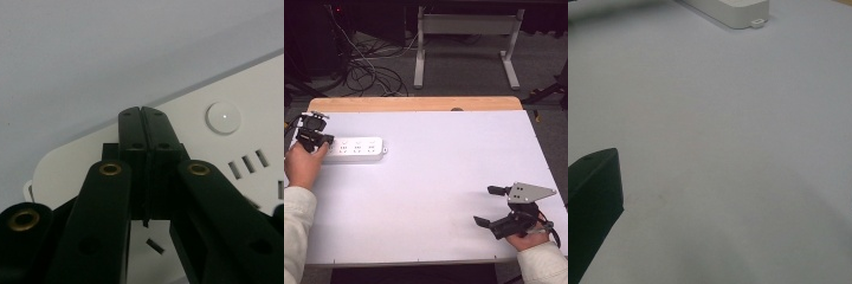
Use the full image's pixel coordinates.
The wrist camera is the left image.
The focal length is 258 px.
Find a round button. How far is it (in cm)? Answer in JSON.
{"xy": [224, 118], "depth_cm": 11.1}
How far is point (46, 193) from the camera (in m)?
0.11
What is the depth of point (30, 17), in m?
0.17
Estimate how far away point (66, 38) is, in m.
0.16
